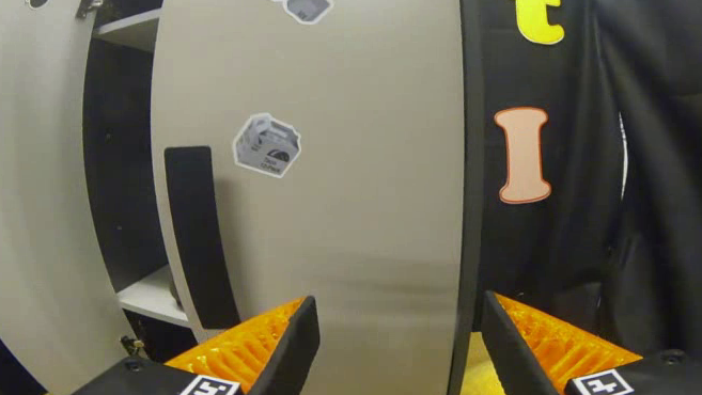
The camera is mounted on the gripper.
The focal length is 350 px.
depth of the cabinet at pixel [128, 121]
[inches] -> 18.5
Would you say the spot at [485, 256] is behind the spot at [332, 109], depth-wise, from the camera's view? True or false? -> True
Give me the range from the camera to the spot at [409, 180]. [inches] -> 11.2
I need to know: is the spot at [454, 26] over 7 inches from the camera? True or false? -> True
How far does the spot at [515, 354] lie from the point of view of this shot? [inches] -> 3.9
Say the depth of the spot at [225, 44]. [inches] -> 10.3
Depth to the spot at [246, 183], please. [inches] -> 11.4
